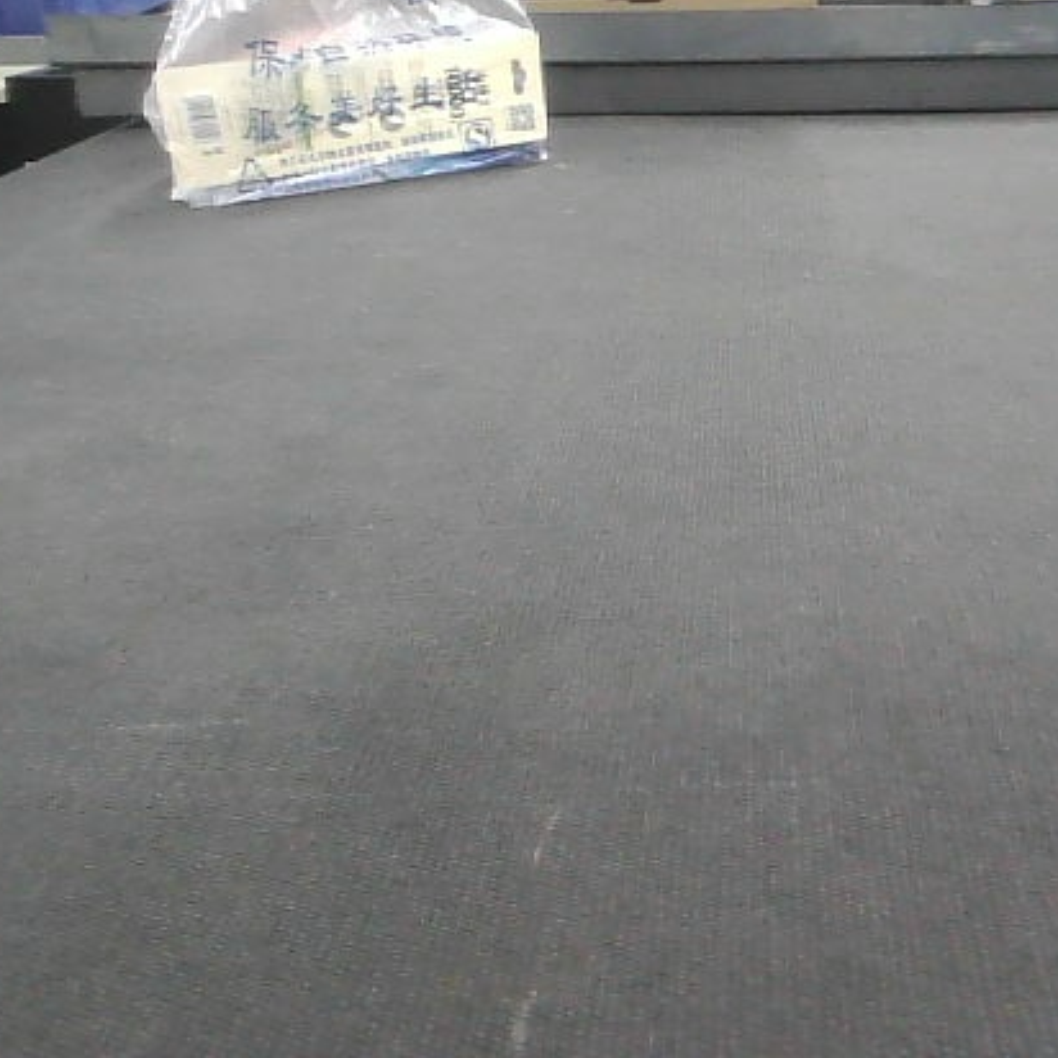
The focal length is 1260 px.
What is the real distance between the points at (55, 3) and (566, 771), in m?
1.743
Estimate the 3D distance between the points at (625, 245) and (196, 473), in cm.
30.6
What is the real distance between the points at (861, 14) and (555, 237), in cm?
39.7
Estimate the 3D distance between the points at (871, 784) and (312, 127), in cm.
63.8
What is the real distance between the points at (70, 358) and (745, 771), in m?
0.399
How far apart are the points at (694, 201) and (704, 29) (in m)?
0.263
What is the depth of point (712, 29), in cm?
97.1
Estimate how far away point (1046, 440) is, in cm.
44.6
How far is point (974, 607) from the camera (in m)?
0.350
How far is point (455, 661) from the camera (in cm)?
32.8
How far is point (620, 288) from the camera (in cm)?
61.5
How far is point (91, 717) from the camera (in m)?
0.307
